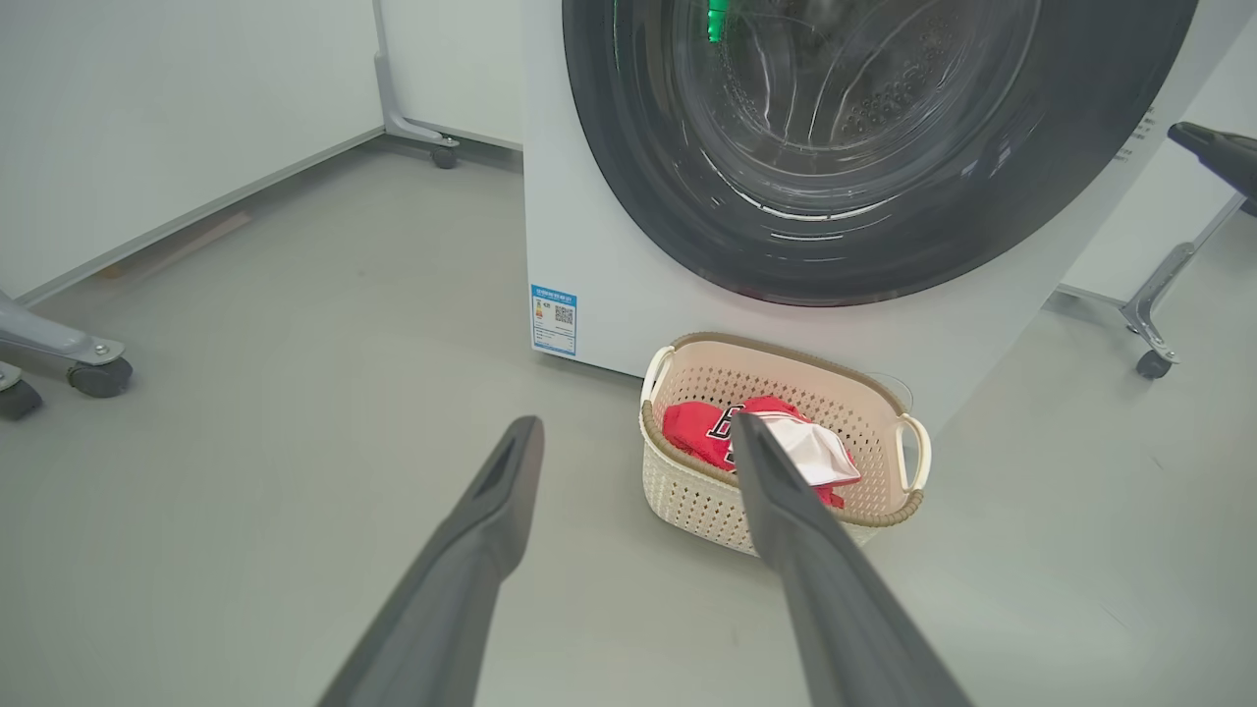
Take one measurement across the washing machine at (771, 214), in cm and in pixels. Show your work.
Real size ≈ 56.6 cm
Endpoints: (526, 214), (1108, 214)
Size in the image = 1108 - 526 = 582 px
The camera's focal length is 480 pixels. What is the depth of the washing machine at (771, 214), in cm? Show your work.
Depth = focal length · real size / size in the image = 480 · 56.6 / 582 = 46.7 cm
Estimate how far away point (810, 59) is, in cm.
42.4
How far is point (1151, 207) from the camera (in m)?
0.858
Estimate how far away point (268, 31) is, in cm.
78.3
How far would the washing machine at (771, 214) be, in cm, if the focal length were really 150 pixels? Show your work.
Depth = focal length · real size / size in the image = 150 · 56.6 / 582 = 14.6 cm
